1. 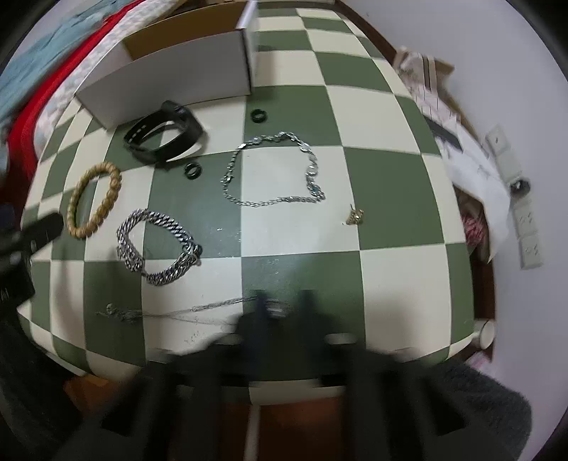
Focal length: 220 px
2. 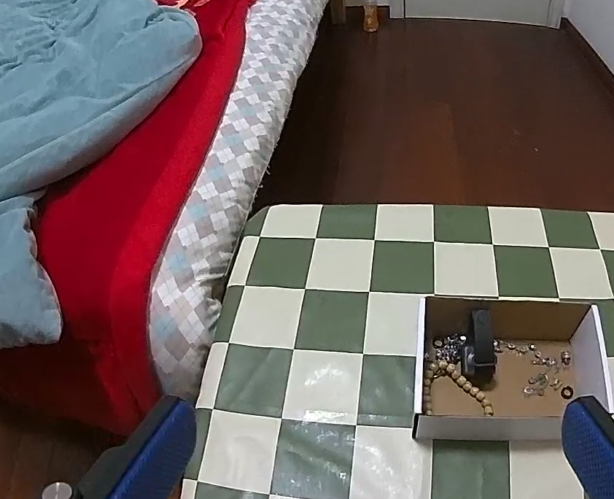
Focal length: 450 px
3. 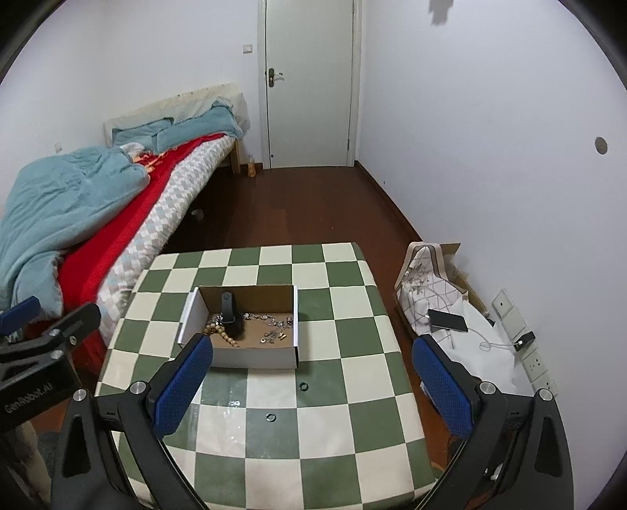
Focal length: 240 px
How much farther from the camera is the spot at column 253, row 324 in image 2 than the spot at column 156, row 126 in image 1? 0.341 m
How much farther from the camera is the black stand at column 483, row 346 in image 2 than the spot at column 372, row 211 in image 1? 0.242 m
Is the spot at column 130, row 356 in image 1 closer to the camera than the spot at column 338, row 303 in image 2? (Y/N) Y
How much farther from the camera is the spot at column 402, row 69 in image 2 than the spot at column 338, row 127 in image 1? 1.555 m
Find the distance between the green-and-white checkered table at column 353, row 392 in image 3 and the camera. 0.324 m
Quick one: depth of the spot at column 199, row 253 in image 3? 0.565 m
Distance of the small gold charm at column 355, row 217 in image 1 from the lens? 0.136 m
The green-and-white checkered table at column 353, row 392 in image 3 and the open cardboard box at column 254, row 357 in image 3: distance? 0.154 m
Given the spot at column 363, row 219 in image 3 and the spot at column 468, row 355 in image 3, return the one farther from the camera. the spot at column 363, row 219 in image 3
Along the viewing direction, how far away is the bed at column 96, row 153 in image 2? 0.659 m
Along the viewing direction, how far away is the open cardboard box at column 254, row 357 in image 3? 0.324 m
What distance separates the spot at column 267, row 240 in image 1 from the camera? 0.135 m
